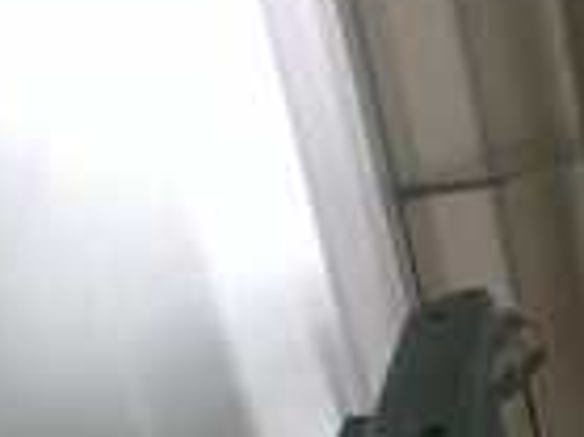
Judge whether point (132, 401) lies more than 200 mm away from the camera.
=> nope
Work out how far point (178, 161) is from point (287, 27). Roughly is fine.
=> 19 mm
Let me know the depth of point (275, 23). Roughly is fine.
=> 106 mm
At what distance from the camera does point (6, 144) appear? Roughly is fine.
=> 93 mm
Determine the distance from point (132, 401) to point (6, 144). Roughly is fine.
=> 28 mm
